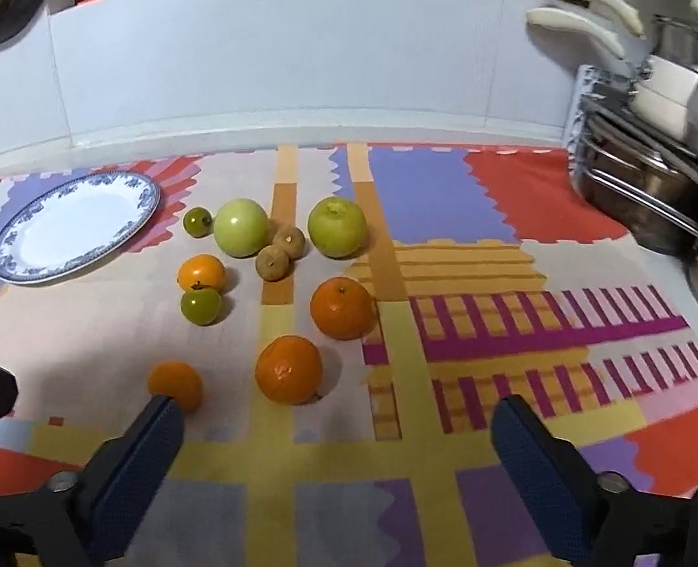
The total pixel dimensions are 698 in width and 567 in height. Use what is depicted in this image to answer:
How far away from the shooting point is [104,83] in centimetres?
40.6

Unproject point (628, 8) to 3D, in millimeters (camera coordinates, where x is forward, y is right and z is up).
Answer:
(286, 320, 309)

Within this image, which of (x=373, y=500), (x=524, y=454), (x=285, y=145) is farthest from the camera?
(x=285, y=145)

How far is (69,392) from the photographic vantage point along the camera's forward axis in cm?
22.1

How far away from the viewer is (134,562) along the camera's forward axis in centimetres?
14.5

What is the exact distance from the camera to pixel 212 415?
0.728ft

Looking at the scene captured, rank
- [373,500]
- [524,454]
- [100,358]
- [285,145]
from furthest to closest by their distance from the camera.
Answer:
[285,145] → [100,358] → [373,500] → [524,454]

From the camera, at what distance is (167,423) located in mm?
93

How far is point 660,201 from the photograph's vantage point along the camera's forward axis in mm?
340

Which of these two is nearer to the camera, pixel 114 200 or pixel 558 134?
pixel 114 200

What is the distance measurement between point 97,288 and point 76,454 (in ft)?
0.53

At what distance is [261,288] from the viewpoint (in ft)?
1.02

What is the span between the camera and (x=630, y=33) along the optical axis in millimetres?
310

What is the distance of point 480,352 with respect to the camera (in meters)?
0.27

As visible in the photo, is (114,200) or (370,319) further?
(114,200)

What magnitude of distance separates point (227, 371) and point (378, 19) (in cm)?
41.4

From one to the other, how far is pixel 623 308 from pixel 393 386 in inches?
9.23

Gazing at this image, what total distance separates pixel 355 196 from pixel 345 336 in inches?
8.11

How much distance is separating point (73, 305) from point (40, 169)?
1.105ft

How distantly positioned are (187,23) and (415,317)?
1.383 ft

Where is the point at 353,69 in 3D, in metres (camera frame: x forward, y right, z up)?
(0.441, 0.007, 0.262)

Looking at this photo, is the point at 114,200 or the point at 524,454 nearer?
the point at 524,454

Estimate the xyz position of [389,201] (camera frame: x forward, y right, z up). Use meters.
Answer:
(0.420, 0.044, 0.087)
